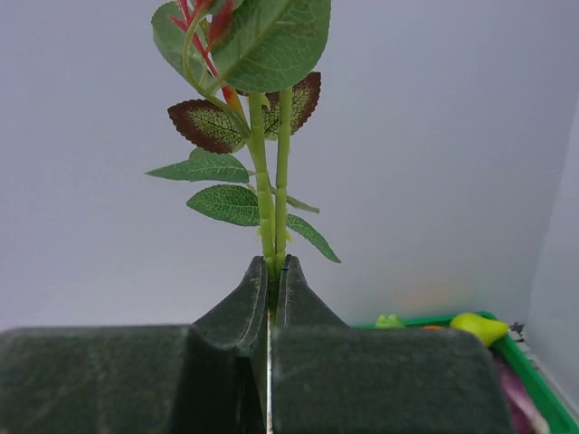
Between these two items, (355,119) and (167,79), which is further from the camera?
(355,119)

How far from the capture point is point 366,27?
1.478ft

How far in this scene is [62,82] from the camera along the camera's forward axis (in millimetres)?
453

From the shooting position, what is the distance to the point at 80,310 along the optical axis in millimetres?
641

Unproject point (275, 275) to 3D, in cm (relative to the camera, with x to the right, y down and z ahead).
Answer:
(-0.6, 2.0, 12.3)

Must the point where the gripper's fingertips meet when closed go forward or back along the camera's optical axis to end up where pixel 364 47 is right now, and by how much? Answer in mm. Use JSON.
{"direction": "forward", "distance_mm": 314}

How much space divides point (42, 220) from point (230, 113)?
571mm

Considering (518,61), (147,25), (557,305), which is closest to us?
(147,25)

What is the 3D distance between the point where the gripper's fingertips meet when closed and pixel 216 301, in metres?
0.537

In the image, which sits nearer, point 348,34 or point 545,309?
point 348,34

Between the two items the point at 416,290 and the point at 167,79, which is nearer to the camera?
the point at 167,79

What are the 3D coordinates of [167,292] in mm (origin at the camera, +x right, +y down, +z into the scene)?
(-222, 132, 634)

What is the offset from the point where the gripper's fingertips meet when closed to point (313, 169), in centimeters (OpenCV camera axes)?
(3.9, -9.5, 39.3)

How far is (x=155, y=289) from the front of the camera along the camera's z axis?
63.0 cm

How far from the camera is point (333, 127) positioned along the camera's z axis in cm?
51.1

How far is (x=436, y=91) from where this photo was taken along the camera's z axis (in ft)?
1.630

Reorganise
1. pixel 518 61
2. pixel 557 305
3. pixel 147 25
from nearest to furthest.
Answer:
pixel 147 25 < pixel 518 61 < pixel 557 305

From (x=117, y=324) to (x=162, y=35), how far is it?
0.673 metres

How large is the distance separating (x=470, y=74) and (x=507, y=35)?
6.1 cm

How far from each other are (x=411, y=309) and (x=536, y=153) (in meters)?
0.350

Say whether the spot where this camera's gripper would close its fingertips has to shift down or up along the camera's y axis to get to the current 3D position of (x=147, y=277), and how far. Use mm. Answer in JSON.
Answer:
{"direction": "down", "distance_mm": 82}

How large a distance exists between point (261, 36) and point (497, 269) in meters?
0.699

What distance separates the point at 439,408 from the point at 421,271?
0.665 m

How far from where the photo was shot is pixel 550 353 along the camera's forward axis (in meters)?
0.653

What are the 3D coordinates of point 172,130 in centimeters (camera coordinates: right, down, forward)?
(-16.8, -12.4, 49.7)

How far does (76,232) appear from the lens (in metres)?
0.565

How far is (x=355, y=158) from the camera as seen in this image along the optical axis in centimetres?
53.8
